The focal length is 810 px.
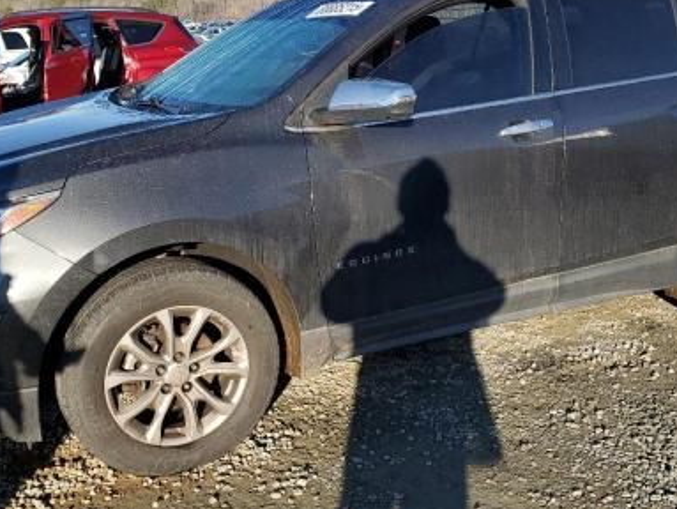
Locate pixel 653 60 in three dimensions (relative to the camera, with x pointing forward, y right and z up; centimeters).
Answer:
(378, 149, 91)

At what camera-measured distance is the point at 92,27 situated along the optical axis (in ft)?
32.4

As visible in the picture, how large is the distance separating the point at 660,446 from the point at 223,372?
67.4 inches

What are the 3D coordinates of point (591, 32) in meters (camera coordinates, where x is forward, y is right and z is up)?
(3.65, 1.15, 1.01)

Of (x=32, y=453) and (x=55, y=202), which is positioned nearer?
(x=55, y=202)

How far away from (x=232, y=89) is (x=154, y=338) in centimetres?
112

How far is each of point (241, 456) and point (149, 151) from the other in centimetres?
123

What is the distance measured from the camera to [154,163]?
2.90m

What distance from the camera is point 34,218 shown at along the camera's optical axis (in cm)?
274

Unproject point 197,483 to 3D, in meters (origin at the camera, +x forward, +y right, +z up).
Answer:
(3.02, -0.53, -0.86)

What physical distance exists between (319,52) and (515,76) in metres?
0.88

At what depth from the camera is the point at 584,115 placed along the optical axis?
3.53 m

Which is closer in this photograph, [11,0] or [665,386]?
[665,386]

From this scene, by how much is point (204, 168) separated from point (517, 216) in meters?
1.37

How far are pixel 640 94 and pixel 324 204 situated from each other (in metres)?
1.65

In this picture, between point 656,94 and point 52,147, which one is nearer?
point 52,147

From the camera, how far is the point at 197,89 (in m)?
3.63

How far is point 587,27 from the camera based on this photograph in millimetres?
3654

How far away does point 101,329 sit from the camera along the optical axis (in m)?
2.84

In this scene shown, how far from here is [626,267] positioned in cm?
379

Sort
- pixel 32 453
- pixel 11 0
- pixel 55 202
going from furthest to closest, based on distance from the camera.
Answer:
pixel 11 0 > pixel 32 453 > pixel 55 202

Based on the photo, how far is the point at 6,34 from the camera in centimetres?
1113

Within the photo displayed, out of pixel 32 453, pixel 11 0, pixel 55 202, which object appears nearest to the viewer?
pixel 55 202
